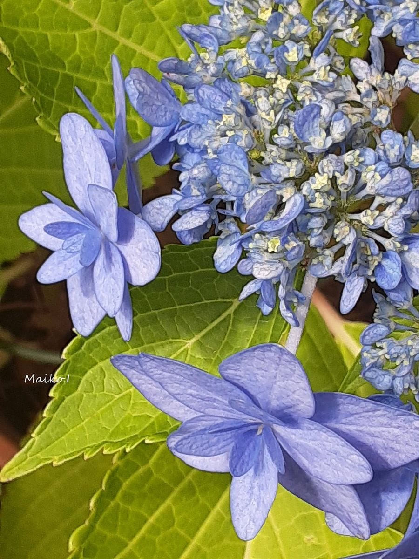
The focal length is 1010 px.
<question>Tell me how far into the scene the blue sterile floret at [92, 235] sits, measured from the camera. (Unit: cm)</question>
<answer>20.8 cm</answer>
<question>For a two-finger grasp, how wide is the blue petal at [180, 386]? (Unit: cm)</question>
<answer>1.0 cm</answer>
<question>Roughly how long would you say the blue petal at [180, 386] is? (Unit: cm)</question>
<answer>2.9 cm</answer>
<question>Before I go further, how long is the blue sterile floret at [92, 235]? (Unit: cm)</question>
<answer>4.8 cm</answer>
